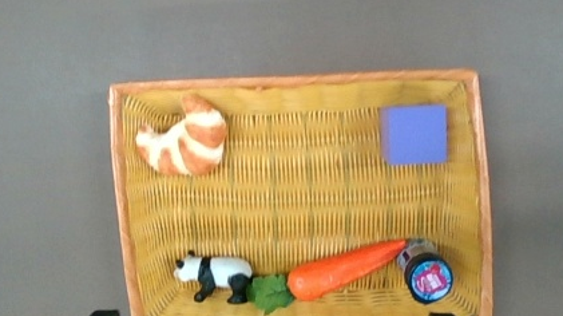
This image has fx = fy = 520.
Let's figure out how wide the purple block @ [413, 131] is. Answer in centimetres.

Approximately 6.7 cm

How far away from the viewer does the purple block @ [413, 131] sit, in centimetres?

Approximately 54.6 cm

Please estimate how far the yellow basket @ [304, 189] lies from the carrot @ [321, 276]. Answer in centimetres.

Approximately 10.2 cm

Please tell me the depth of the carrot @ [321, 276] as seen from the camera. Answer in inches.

Approximately 23.1 in

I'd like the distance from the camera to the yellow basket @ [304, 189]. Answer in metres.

Approximately 0.616 m

